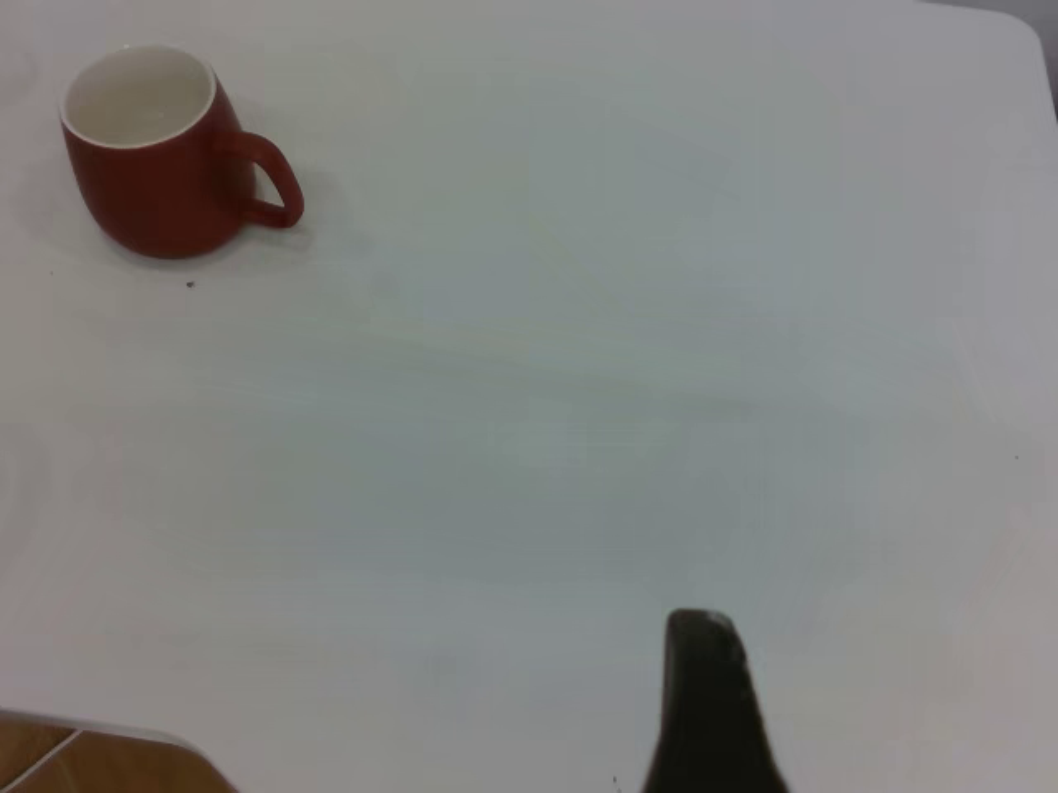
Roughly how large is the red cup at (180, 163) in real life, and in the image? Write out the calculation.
True size ~ 11.3 cm
Endpoints: (142, 46), (210, 251)
Apparent size = sqrt((210 - 142)**2 + (251 - 46)**2) = 216 px
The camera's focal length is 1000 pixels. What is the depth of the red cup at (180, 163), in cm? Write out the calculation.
Distance = focal length * true size / apparent size = 1000 * 11.3 / 216 = 52.3 cm
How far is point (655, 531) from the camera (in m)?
0.503
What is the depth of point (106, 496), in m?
0.510
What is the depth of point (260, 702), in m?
0.458
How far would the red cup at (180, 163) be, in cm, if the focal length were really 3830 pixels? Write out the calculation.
Distance = focal length * true size / apparent size = 3830 * 11.3 / 216 = 200.4 cm
